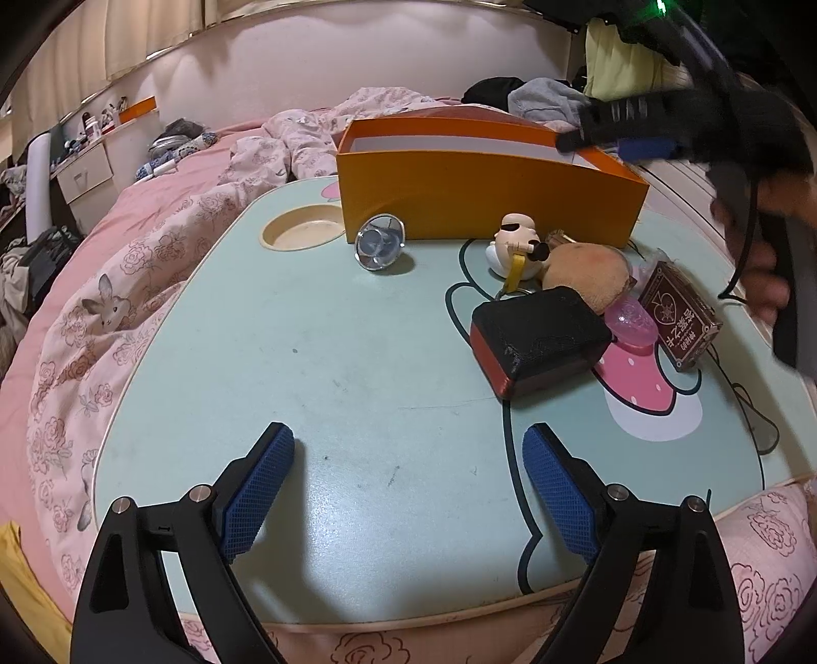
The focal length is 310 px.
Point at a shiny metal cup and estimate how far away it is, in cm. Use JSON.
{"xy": [380, 247], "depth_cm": 17.5}
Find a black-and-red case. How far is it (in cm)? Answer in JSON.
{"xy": [535, 336], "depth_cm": 11.8}
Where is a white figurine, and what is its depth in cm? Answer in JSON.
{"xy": [515, 244], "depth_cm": 15.9}
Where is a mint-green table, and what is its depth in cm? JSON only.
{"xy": [307, 358], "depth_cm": 14.7}
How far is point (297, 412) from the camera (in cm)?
12.8
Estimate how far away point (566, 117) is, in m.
0.781
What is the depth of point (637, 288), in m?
0.176
